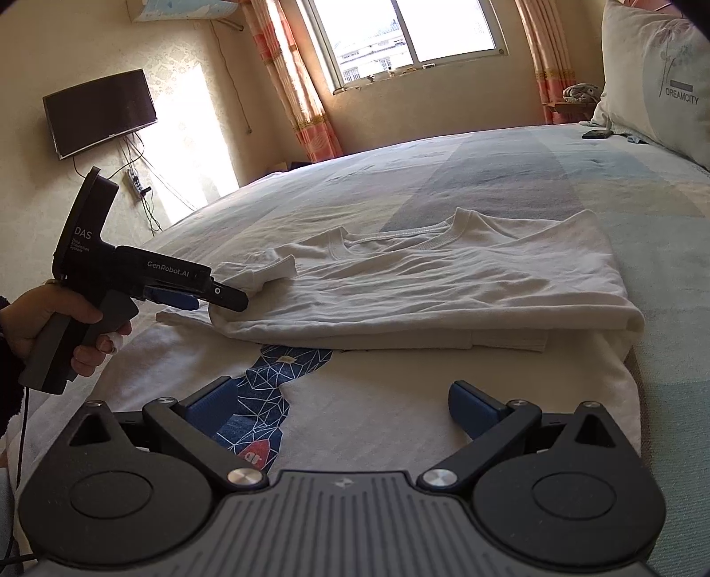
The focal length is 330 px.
<question>For this image, is the dark wall television located at (100, 113) less than 100 cm away from the camera? Yes or no?</question>
<answer>no</answer>
<question>What's the distance from my viewpoint to the spot at (162, 294) (centimeters)? Answer in a sentence.</question>
<answer>The spot at (162, 294) sits about 25.1 cm away.</answer>
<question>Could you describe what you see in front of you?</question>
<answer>I see a bedroom where a hand holds a black gripper at a partly folded white shirt on a bed, with a window and a wall-mounted television behind.</answer>
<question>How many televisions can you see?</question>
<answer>I can see one television.</answer>
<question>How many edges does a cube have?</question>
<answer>Twelve edges</answer>
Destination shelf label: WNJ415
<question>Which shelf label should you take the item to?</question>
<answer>WNJ415</answer>
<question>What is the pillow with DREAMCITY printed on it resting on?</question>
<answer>The pillow is resting on the bed.</answer>
